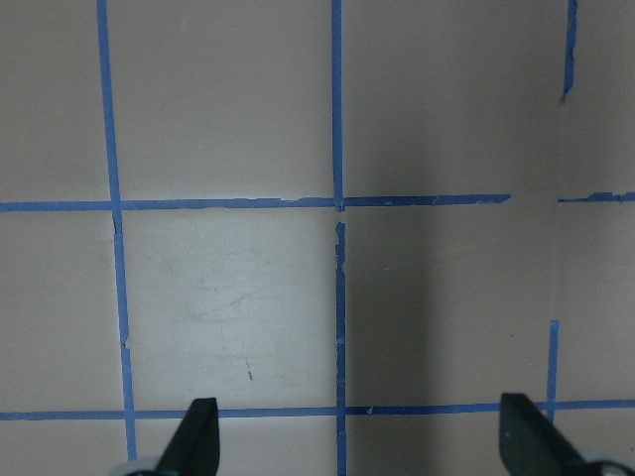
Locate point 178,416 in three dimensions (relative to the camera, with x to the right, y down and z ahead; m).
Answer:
(-0.170, 0.207, 0.533)

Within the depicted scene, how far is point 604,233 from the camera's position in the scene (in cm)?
50.8

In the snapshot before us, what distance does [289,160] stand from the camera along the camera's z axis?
49.2 centimetres

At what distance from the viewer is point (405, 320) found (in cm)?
52.1

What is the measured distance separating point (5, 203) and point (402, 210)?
1.396 feet

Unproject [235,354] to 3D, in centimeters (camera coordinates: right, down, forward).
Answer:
(-10.2, 13.3, 52.4)

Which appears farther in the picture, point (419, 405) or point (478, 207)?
point (419, 405)

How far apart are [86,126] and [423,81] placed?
35.3 centimetres

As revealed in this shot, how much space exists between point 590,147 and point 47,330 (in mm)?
627

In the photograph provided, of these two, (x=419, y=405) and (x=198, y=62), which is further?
(x=419, y=405)

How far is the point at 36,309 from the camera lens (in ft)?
1.68

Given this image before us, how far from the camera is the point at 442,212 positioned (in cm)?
50.3

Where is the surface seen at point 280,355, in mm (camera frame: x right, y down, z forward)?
(-52, 134, 525)

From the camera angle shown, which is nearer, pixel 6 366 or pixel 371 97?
pixel 371 97

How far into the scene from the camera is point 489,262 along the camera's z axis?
51.2 cm

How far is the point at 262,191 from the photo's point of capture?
0.50 m

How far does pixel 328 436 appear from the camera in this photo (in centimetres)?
54.0

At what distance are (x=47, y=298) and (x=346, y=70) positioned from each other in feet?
1.34

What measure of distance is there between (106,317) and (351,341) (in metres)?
0.27

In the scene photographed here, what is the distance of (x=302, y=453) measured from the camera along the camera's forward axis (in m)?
0.54

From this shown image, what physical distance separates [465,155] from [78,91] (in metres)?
0.41
